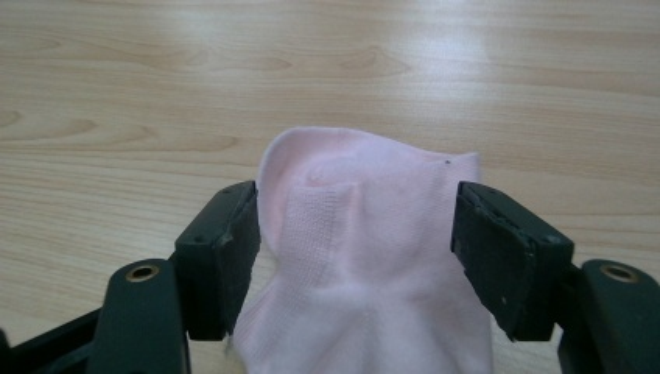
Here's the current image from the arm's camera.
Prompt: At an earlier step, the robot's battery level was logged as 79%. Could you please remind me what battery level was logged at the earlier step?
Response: 79%

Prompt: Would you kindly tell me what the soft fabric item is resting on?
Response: A light wood-grain surface

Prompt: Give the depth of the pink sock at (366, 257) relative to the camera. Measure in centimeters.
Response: About 10.9cm from the camera.

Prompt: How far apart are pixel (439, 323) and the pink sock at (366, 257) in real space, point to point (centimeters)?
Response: I'd say 2.8cm.

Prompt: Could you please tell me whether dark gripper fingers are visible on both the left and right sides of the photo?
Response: Yes, there is a dark gripper finger on each side.

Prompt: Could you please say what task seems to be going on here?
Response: Picking up or handling a pink sock

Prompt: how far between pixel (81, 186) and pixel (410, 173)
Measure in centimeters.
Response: Somewhere around 15.4cm.

